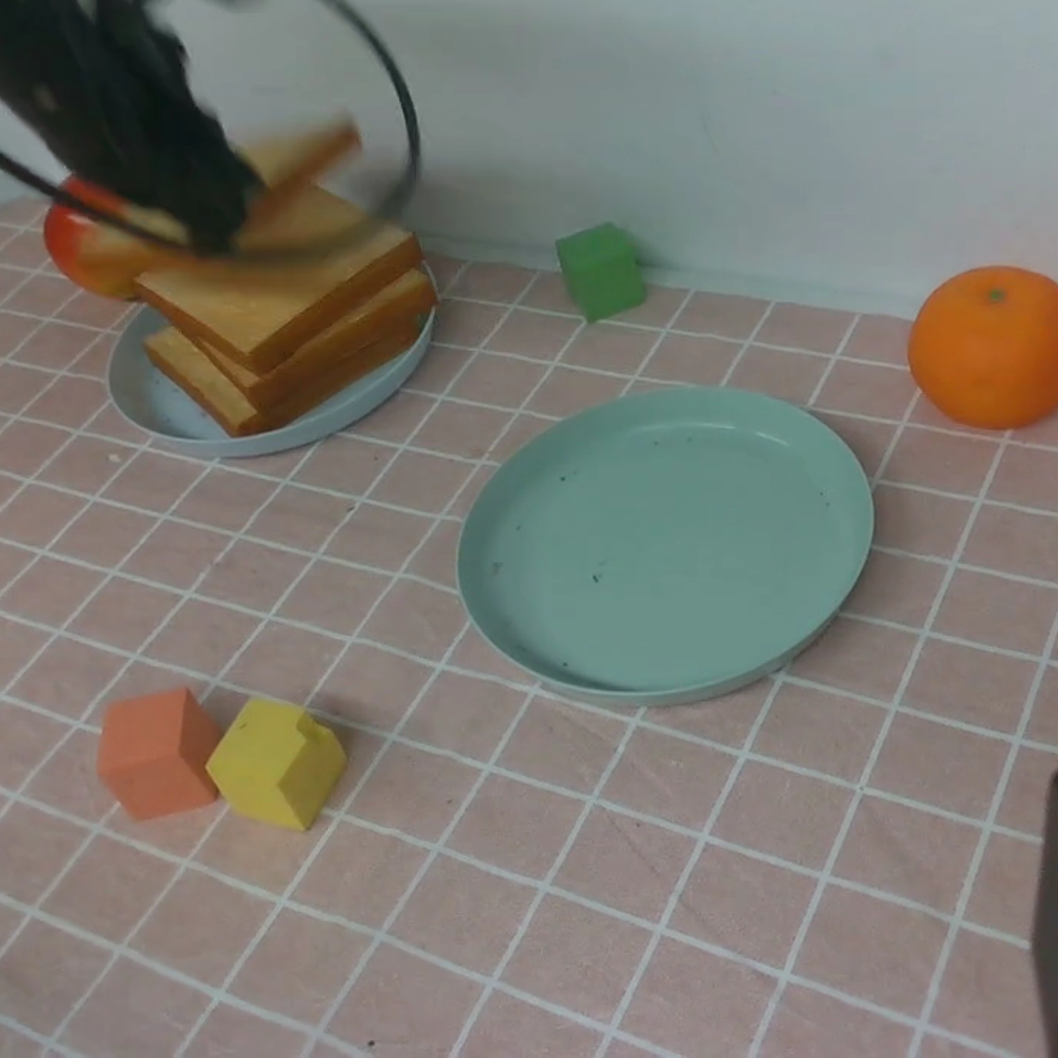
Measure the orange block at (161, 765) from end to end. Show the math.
Actual size ≈ 4.9 cm
Endpoints: (148, 695), (171, 813)
Apparent size = √((171 − 148)² + (813 − 695)²) = 120 px
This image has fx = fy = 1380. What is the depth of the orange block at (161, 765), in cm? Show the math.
Depth = focal length × actual size ÷ apparent size = 1380 × 4.9 ÷ 120 = 56.4 cm
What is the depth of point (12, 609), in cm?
68.2
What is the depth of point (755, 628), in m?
0.583
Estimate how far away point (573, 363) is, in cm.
73.6
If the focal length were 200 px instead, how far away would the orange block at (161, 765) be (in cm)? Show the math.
Depth = focal length × actual size ÷ apparent size = 200 × 4.9 ÷ 120 = 8.2 cm
